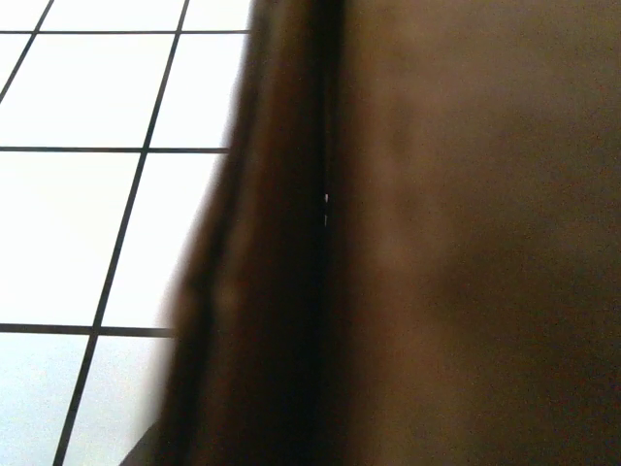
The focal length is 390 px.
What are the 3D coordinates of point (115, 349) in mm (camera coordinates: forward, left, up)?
(165, 84, -50)

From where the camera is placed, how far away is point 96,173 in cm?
20.8

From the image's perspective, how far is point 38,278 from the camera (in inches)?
7.14

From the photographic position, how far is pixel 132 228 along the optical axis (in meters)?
0.192

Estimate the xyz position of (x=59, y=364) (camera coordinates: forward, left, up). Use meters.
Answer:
(0.163, 0.107, -0.056)

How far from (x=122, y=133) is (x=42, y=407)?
144 millimetres

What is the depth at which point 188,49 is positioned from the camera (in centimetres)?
25.0

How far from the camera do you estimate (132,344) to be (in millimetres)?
166

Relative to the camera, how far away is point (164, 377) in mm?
160

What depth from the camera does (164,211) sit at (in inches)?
7.71

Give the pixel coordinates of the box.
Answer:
(466, 244)

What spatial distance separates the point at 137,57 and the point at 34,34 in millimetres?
81

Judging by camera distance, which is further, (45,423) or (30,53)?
(30,53)

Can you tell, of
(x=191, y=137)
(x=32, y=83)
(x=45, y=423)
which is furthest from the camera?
(x=32, y=83)

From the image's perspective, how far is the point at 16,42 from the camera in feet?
0.844

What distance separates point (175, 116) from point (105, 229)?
0.255 ft

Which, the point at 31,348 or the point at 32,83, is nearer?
the point at 31,348

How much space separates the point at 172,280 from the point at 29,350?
6.7 cm
